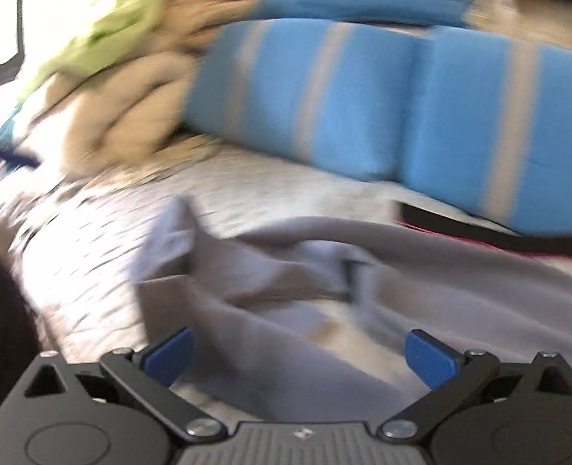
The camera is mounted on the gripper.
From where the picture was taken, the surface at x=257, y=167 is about 28.5 inches away.
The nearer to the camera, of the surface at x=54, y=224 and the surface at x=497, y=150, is the surface at x=497, y=150.
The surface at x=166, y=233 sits 13.4 inches from the camera.
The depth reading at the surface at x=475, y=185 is 18.3 inches.
